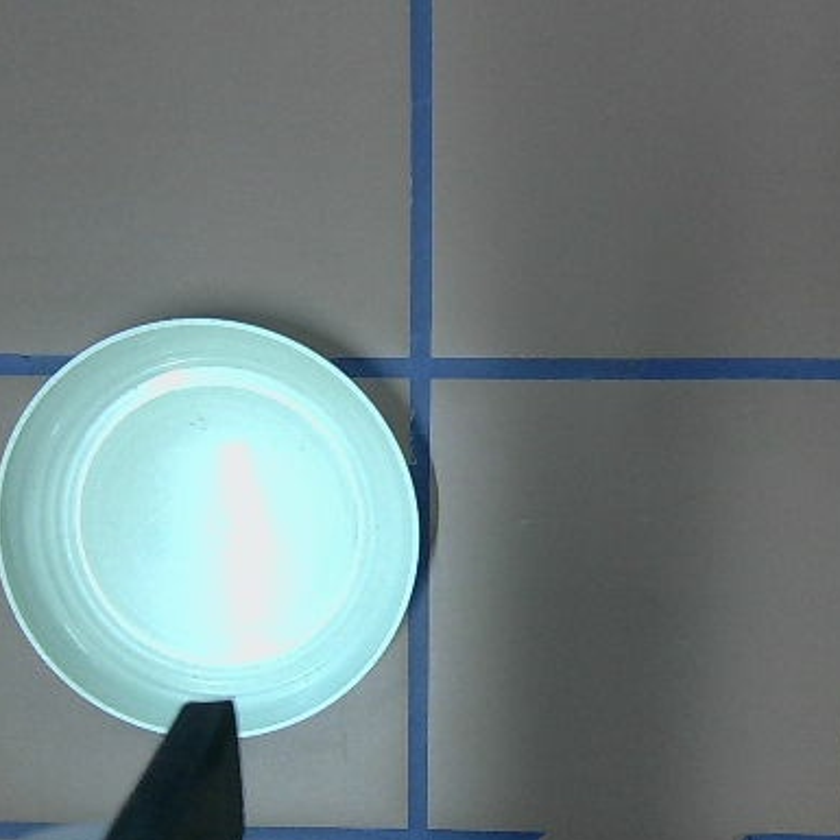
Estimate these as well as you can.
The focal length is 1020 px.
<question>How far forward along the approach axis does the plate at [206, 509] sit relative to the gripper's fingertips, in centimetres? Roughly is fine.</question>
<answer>32 cm.</answer>
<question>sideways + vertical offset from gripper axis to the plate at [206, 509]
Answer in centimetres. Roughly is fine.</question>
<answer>14 cm left, 4 cm down.</answer>
